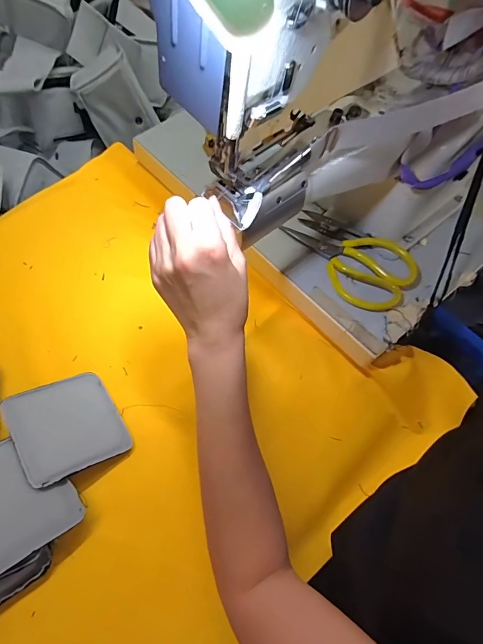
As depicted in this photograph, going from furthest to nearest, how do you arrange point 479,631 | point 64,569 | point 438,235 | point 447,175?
point 438,235
point 447,175
point 64,569
point 479,631

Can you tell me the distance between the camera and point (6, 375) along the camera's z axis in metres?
0.439

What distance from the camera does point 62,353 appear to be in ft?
1.566

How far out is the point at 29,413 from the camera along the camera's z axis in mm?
377

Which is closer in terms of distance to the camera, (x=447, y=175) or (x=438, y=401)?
(x=447, y=175)

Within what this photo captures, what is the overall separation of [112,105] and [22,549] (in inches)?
31.51

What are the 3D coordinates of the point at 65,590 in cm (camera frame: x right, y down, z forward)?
(-19.9, 30.4, 33.7)

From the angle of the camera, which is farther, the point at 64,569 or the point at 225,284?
the point at 64,569

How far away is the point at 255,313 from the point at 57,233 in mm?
365

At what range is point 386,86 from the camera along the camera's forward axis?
413 mm

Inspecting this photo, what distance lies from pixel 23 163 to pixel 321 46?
2.204 ft

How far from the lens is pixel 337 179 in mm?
393

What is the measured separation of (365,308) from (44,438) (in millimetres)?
436

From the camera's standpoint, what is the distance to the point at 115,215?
0.621 metres

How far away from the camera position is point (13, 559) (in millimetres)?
294

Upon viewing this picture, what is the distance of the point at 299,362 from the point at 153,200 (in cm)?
38.7

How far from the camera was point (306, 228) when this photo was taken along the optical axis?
561 mm

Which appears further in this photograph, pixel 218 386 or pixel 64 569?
pixel 64 569

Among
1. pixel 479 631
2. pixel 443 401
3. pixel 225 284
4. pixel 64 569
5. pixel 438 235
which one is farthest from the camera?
pixel 438 235

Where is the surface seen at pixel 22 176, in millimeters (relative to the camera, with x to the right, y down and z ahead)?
(-445, -289, 676)

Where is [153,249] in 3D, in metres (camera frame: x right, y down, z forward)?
(-0.079, -0.060, 0.301)

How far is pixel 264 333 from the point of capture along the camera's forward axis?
537mm

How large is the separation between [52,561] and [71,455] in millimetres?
115
